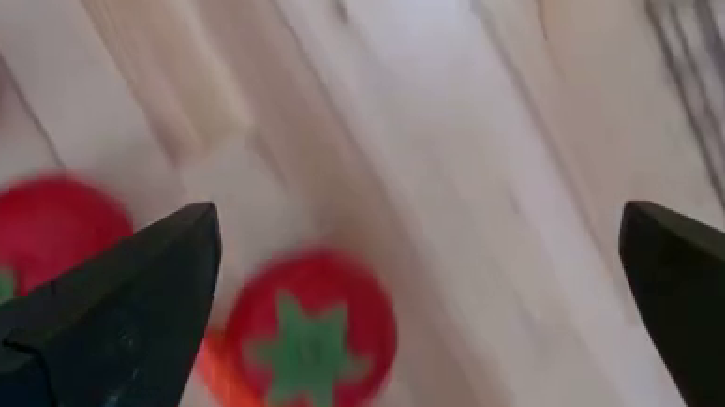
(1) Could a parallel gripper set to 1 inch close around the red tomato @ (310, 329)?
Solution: no
